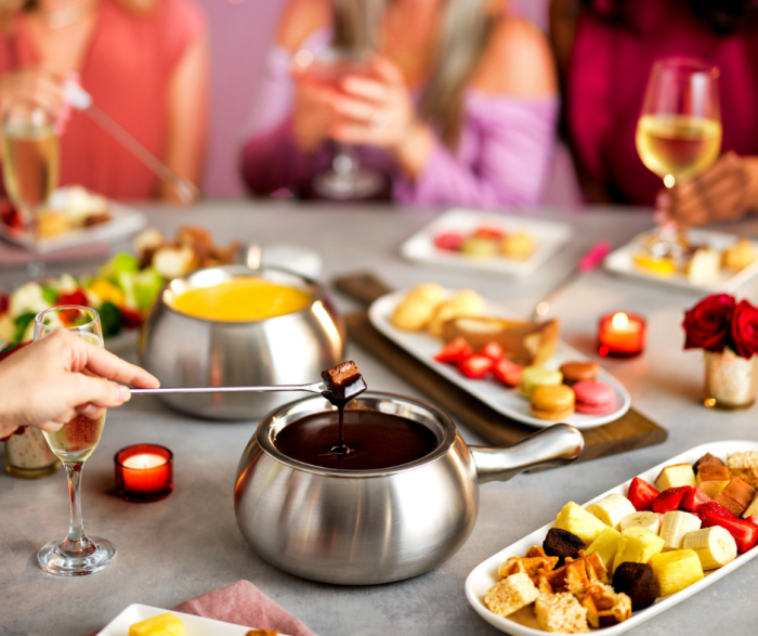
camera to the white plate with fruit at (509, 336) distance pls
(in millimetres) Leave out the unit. 1377
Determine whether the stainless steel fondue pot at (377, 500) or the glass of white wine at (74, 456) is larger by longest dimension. stainless steel fondue pot
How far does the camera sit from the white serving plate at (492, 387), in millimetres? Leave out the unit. 1325
